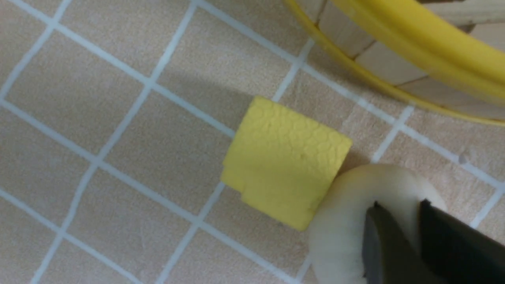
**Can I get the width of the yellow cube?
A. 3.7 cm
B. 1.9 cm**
A

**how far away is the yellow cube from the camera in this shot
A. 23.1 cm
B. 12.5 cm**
B

